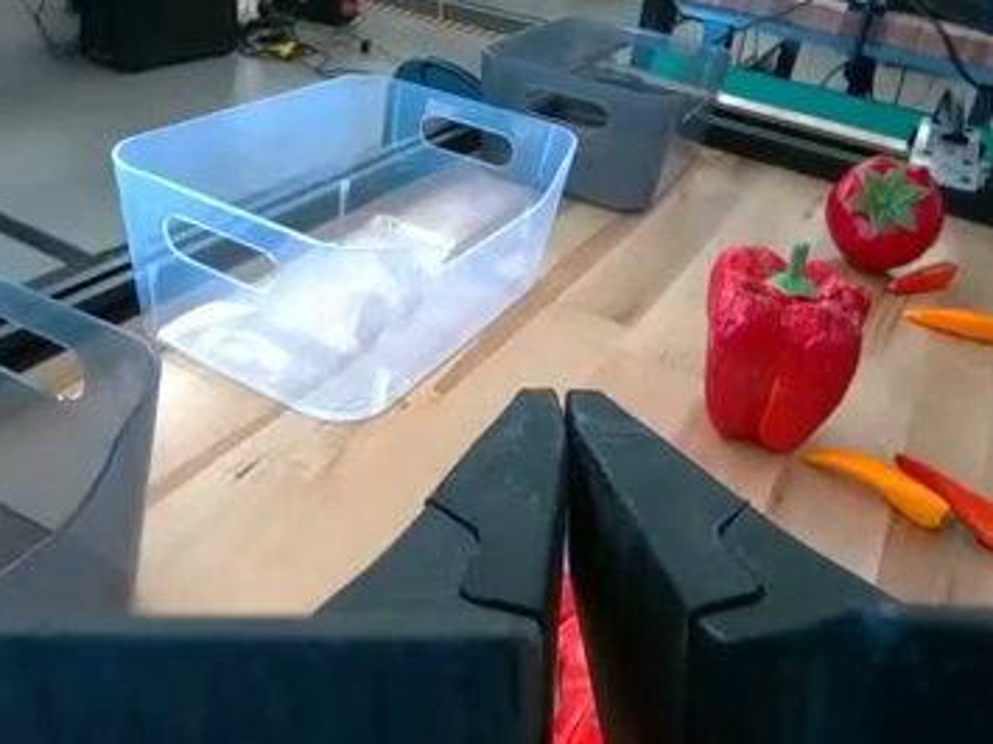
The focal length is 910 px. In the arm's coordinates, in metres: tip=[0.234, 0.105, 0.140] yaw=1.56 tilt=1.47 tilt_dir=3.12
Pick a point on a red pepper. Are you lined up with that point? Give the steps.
Red pepper: pixel (781, 353)
Going straight down, the gripper lands: below the picture
Offset right in the picture ≈ 0.114 m
Offset up in the picture ≈ 0.211 m
Picture right, in the arm's axes = (cos(yaw), sin(yaw)) = (cos(1.56), sin(1.56)) = (0.011, 1.000)
Picture up, in the arm's axes = (-sin(yaw), cos(yaw)) = (-1.000, 0.011)
Move = offset right × picture right + offset up × picture up = 0.114 × (0.011, 1.000) + 0.211 × (-1.000, 0.011) = (-0.210, 0.116) m
New position = tip + move = (0.234, 0.105) + (-0.210, 0.116) = (0.024, 0.221) m
Distance to move = √((-0.210)² + 0.116²) = 0.240 m
Lined up (within 0.02 m)? 0.240 ≥ 0.02, so no
